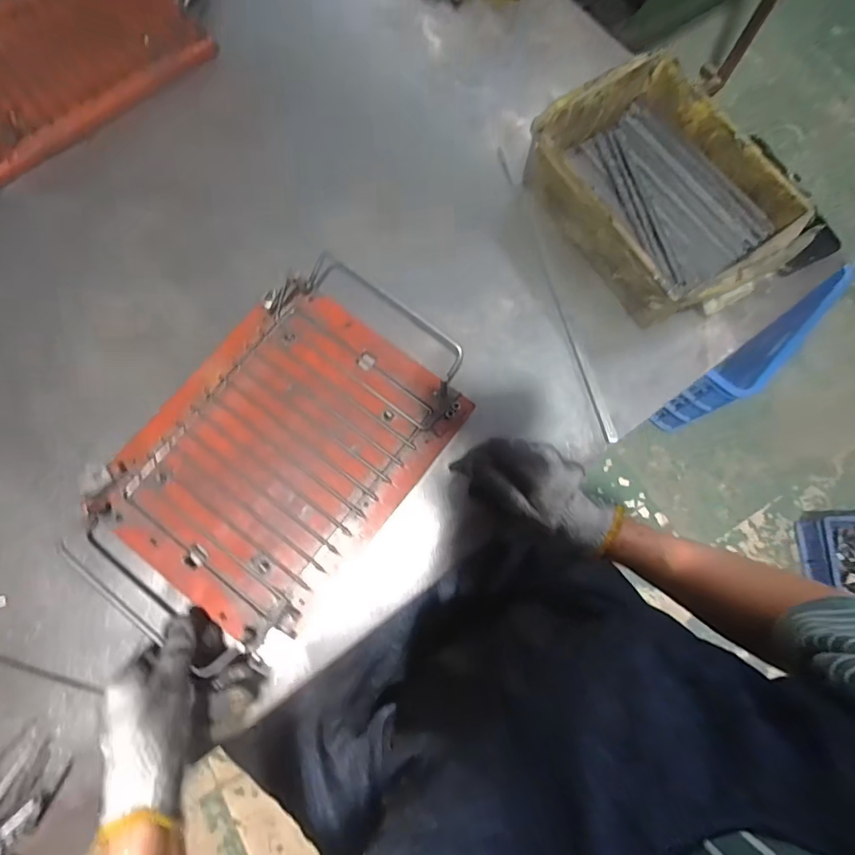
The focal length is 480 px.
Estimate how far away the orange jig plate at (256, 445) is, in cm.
46.1
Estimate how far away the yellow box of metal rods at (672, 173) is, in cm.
50.3
